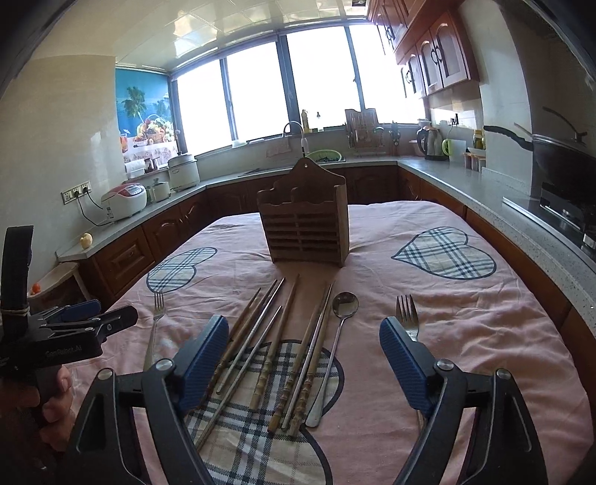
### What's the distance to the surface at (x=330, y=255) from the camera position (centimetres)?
roughly 37 centimeters

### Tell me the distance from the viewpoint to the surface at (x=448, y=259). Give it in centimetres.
roughly 32 centimeters

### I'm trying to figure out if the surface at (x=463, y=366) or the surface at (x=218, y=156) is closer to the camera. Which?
the surface at (x=463, y=366)

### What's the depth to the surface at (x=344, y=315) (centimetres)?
roughly 26 centimeters

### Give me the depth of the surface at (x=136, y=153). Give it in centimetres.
roughly 142 centimeters

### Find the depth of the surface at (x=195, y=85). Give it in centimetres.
roughly 166 centimeters

